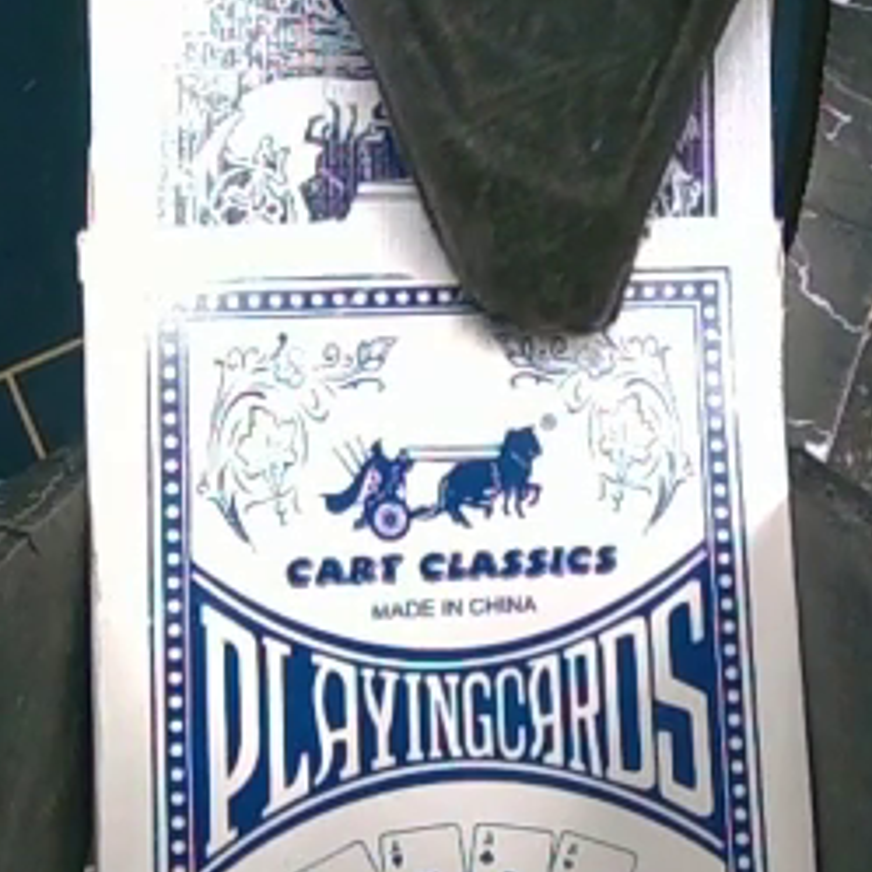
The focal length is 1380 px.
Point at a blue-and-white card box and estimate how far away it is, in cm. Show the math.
Pixel: (439, 786)
Edges: (90, 346), (780, 334)
Size in the image = √((780 - 90)² + (346 - 334)²) = 690 px
Actual size ≈ 6.4 cm
Depth = focal length · actual size / size in the image = 1380 · 6.4 / 690 = 12.8 cm
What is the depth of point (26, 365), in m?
0.37
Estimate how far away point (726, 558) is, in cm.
12.7
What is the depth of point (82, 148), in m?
0.38
